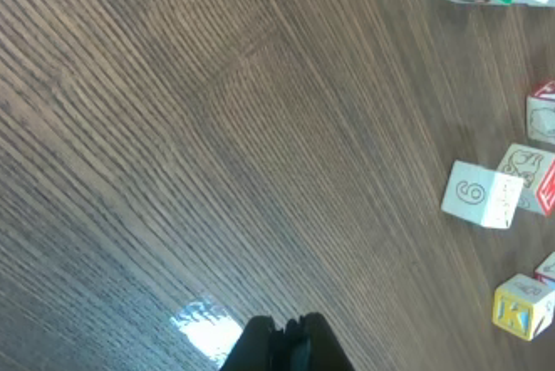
Query: Is the pale cube located at (x=522, y=311) less wide than 3 centimetres?
Result: No.
Query: Please say whether the white cube located at (x=482, y=195) is narrow enough for gripper fingers that open to 2 centimetres.
Result: No.
Query: To be placed on the white cube located at (x=482, y=195), does the pale cube located at (x=522, y=311) have to go down or up in the frame?
Result: up
